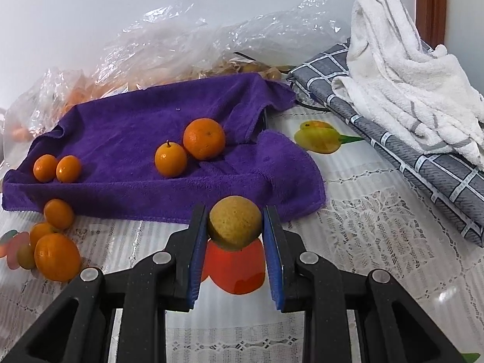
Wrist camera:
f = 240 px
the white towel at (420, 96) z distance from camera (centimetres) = 17.7
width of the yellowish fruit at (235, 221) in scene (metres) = 0.026
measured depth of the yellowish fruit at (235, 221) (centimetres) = 10.4
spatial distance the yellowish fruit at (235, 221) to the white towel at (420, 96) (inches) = 8.2
